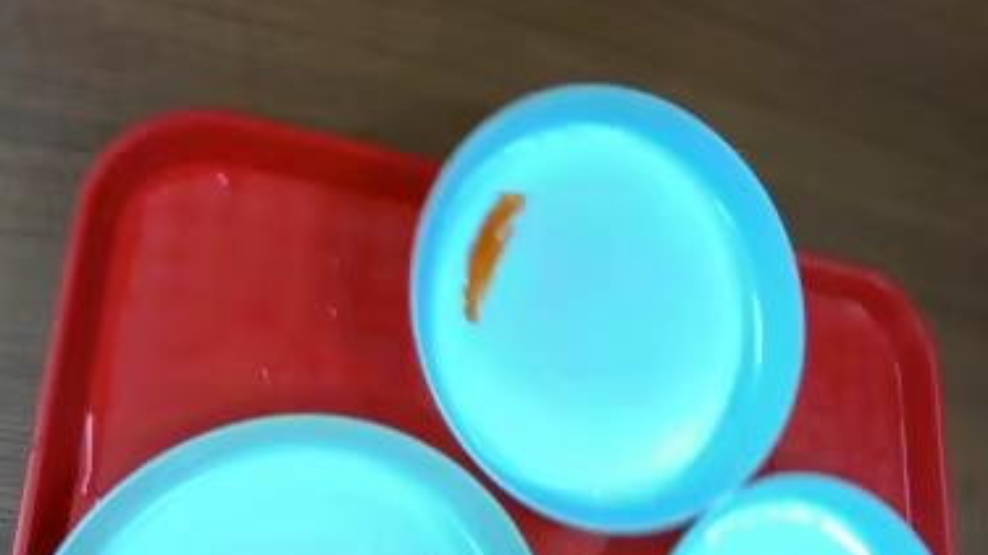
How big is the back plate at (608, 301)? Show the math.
True span ≈ 18.1 cm
Opposite edges: (608, 88), (608, 532)
Span in the image = 532 - 88 = 444 px
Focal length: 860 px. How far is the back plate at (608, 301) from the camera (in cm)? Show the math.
Distance = focal length × true span / span in the image = 860 × 18.1 / 444 = 35.1 cm
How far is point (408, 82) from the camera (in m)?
0.36
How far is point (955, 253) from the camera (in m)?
0.48
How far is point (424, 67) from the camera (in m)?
0.37
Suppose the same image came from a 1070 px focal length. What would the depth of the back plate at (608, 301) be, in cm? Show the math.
Distance = focal length × true span / span in the image = 1070 × 18.1 / 444 = 43.6 cm
